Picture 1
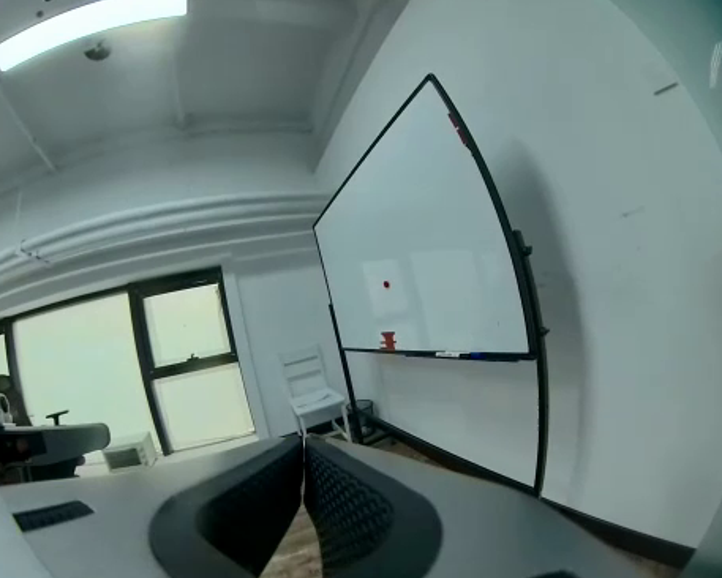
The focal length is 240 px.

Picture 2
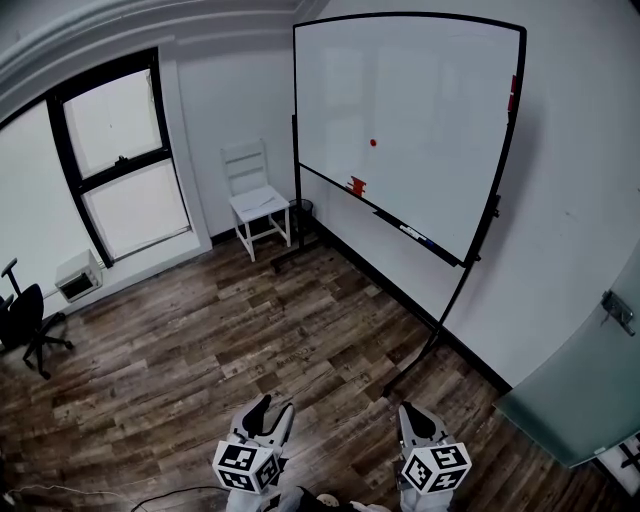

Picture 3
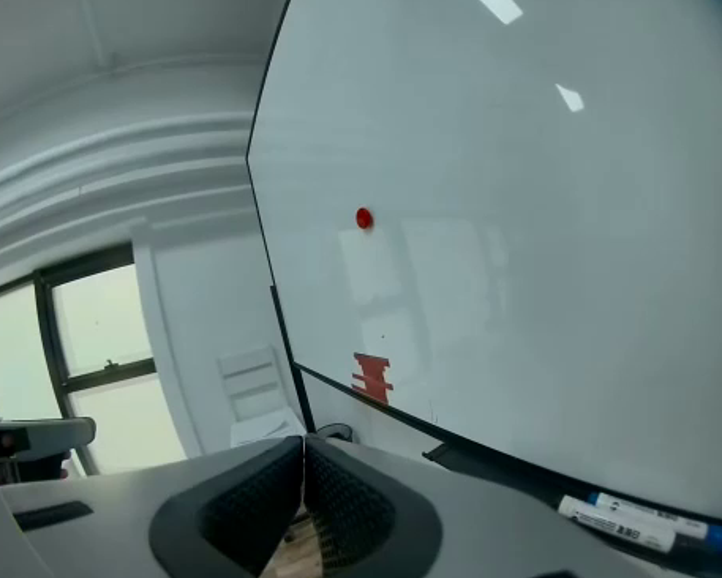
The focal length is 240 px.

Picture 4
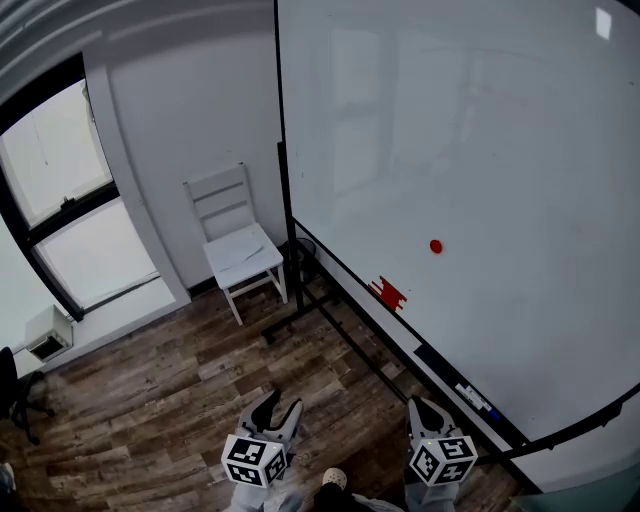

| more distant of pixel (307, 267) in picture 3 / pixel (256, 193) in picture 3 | Pixel (256, 193) in picture 3 |
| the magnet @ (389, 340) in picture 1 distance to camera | 1.1 m |
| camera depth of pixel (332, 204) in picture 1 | 1.4 m |
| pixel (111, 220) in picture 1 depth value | 1.1 m |
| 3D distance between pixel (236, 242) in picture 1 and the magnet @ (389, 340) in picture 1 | 1.7 m |
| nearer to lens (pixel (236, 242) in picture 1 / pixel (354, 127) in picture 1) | Pixel (354, 127) in picture 1 |
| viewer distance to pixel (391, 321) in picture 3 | 0.3 m |
